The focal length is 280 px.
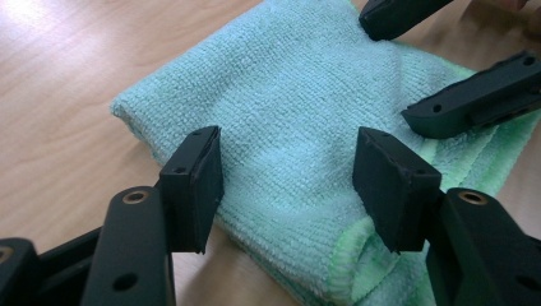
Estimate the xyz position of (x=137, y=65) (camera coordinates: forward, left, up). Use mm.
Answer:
(139, 67, 44)

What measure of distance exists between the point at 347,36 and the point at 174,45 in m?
0.09

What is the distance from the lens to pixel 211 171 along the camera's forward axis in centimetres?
8.1

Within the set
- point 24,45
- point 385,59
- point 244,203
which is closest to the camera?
point 244,203

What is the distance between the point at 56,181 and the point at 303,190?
10.0 cm

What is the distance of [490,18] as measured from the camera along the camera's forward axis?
0.16 meters

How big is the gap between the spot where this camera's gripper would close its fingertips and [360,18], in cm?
7.8

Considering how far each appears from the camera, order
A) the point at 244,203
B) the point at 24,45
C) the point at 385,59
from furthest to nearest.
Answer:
the point at 24,45 → the point at 385,59 → the point at 244,203

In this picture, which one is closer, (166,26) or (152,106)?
(152,106)

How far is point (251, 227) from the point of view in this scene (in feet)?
0.27

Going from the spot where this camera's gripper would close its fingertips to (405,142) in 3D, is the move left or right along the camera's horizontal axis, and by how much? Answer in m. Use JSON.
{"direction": "right", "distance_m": 0.040}

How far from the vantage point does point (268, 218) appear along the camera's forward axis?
0.08 m

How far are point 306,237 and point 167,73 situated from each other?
7.3 centimetres

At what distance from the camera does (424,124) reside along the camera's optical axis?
0.312ft

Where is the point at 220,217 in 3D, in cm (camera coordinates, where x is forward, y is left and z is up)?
(9.1, 1.6, -2.1)

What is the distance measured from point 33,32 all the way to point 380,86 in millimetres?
181

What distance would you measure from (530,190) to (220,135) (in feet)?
0.41

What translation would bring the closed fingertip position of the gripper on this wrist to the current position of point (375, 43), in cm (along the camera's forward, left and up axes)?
(2.0, -4.1, 5.9)

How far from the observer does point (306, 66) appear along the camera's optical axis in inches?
4.39

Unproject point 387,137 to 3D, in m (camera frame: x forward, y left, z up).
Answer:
(0.085, -0.037, 0.005)

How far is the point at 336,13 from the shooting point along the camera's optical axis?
128mm

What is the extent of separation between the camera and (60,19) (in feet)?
0.50

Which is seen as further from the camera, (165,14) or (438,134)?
(165,14)

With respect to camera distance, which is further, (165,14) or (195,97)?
(165,14)

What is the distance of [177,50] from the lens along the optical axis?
144mm

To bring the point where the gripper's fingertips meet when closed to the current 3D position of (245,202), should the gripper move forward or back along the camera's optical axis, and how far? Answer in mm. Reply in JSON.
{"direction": "back", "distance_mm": 21}

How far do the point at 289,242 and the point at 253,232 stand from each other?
12 millimetres
